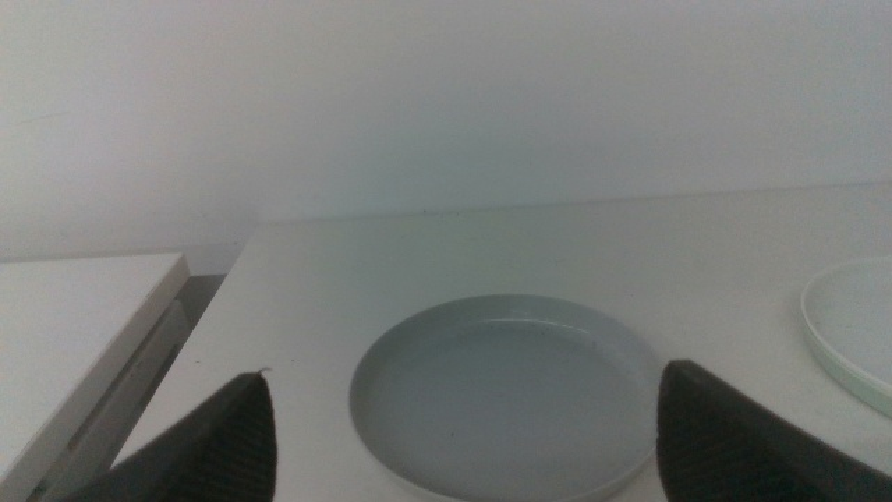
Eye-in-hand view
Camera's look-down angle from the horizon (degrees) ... 27
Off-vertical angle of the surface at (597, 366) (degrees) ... 88
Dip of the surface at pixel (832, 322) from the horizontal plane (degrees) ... 2
